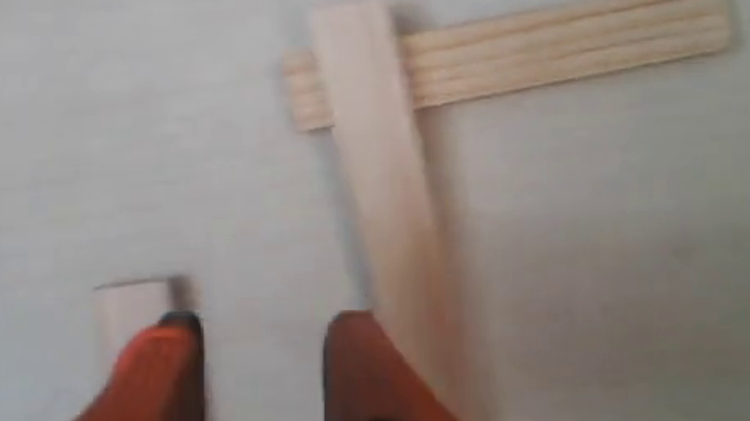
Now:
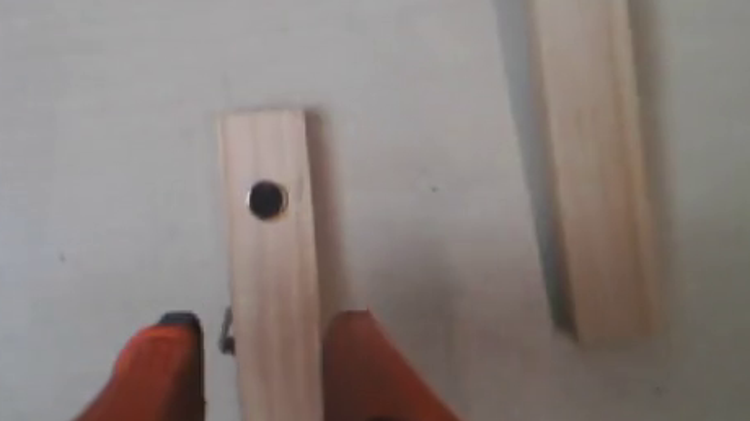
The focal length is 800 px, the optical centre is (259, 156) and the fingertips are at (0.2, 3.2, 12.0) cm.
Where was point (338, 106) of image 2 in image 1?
[196, 275]
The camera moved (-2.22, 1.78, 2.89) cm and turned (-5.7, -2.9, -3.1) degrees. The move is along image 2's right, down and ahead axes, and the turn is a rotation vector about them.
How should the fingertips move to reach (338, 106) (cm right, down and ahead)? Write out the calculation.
Same point in image 1: (196, 275)
Lens distortion: small
Corrected for the turn = (196, 275) rotated by (5.7, 2.9, 3.1) degrees = (233, 192)
Disparity in x = 233 − 338 = -105 px
Pixels from centre = 233 − 259 = -26 px
Depth = (focal length × move right − pixels from centre × move ahead) ÷ disparity = (800 × (-2.22) − (-26) × 2.89) ÷ (-105) = (-1776 − (-75.14)) ÷ (-105) = -1700.86 ÷ (-105) = 16.2 cm
Right of the camera = (x − centre x) × depth ÷ focal length = (338 − 259) × 16.2 ÷ 800 = 1.6 cm
Down from the camera = (y − centre y) × depth ÷ focal length = (106 − 156) × 16.2 ÷ 800 = -1.0 cm
Offset = (right, down, depth) − fingertips = (1.6, -1.0, 16.2) − (0.2, 3.2, 12.0) = (1.4, -4.2, 4.2) cm
If I closed now, would that point be between the fingertips? no
